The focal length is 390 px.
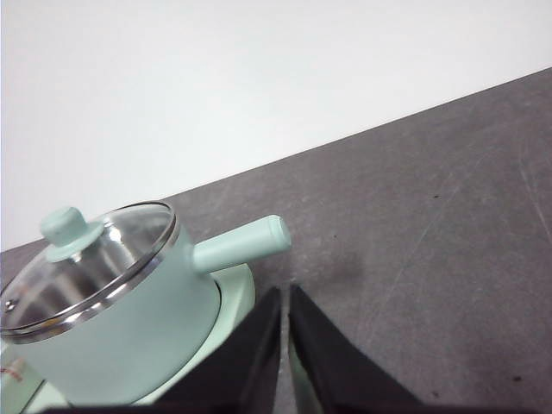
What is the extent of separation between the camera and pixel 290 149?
771 mm

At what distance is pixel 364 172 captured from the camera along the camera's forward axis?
23.16 inches

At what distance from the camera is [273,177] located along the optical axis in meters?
0.710

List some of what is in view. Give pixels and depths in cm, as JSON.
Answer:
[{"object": "little knob", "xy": [62, 227], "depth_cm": 29.4}]

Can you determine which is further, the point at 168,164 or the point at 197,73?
the point at 168,164

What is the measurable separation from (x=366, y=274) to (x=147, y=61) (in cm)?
57.0

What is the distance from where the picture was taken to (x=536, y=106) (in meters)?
0.555

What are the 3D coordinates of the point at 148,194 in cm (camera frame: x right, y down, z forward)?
(-29.5, -2.5, 85.7)

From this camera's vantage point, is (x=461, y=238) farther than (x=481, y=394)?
Yes

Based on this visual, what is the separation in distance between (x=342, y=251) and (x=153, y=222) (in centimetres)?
21.1

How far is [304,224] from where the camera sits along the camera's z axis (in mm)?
526

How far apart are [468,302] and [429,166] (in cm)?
25.3

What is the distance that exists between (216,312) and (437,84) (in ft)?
1.852

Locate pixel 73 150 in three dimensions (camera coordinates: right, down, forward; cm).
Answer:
(-44.0, -11.6, 82.3)

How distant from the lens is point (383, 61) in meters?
0.674

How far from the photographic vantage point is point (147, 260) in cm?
27.7

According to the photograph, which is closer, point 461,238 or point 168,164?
point 461,238

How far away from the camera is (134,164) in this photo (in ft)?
2.703
